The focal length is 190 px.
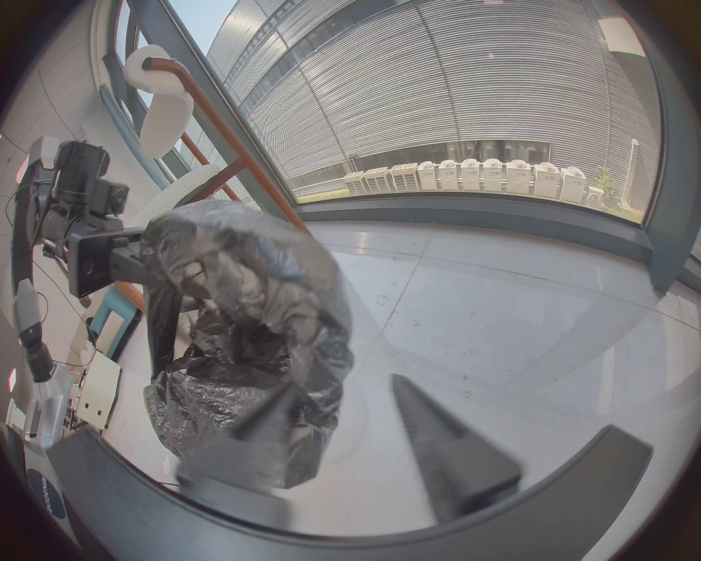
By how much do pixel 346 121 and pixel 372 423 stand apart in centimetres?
80.6

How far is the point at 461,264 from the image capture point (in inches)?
15.90

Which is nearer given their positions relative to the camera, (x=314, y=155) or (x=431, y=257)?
(x=431, y=257)

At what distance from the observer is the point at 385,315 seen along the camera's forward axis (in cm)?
41.0

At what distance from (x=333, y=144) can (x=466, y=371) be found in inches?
30.96

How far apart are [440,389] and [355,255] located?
430mm

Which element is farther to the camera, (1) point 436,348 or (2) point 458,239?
(2) point 458,239

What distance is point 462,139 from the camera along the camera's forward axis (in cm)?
37.9

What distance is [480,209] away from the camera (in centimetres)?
41.8

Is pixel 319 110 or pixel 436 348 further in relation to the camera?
pixel 319 110

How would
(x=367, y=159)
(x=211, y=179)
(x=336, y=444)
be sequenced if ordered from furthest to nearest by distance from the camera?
(x=367, y=159) > (x=211, y=179) > (x=336, y=444)

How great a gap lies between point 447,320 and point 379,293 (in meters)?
0.17

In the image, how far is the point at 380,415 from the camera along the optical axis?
0.28 m

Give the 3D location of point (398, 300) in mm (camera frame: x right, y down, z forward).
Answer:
(112, 42, 419)

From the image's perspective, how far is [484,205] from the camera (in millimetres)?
419

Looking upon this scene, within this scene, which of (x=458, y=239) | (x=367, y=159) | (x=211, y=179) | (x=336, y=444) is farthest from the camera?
(x=367, y=159)

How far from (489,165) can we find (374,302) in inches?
18.98

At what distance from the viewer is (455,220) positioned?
0.48 metres

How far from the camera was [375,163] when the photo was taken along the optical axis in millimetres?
595

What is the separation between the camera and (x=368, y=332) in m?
0.40

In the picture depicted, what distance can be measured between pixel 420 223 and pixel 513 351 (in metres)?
0.43

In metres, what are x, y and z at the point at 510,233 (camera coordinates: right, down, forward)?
(0.418, -0.124, 0.389)

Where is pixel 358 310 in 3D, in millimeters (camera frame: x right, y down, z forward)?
(23, 69, 449)
